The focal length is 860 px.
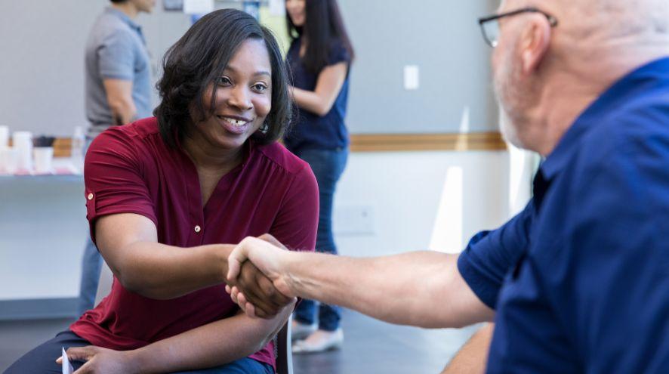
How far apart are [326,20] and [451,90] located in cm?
186

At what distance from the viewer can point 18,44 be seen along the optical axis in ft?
15.4

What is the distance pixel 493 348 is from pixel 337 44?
277 cm

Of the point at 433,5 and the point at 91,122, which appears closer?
the point at 91,122

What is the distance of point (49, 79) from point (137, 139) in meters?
3.15

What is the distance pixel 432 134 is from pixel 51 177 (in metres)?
2.29

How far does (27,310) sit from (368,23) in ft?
8.33

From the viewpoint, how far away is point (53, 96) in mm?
4742

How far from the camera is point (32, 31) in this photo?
15.5 ft

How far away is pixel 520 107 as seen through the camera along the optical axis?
117 centimetres

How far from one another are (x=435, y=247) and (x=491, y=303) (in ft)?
13.0

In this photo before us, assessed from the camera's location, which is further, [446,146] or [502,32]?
[446,146]

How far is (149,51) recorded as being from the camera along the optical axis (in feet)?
15.8

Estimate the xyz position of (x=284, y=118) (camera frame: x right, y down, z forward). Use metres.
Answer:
(-0.12, -0.16, 1.99)

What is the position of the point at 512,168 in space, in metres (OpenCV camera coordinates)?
(1.09, -0.12, 5.28)

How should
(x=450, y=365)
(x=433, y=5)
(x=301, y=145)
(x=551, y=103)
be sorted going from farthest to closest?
(x=433, y=5), (x=301, y=145), (x=450, y=365), (x=551, y=103)

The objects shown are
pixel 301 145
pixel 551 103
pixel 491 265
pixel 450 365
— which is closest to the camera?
pixel 551 103

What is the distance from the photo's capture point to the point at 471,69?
5316 mm

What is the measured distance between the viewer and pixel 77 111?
4758 millimetres

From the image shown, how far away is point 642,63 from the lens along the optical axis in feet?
3.39

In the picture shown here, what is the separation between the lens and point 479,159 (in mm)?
5340

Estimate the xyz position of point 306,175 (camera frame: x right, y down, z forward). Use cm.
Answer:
(-6, -2, 189)

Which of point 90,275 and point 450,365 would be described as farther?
point 90,275
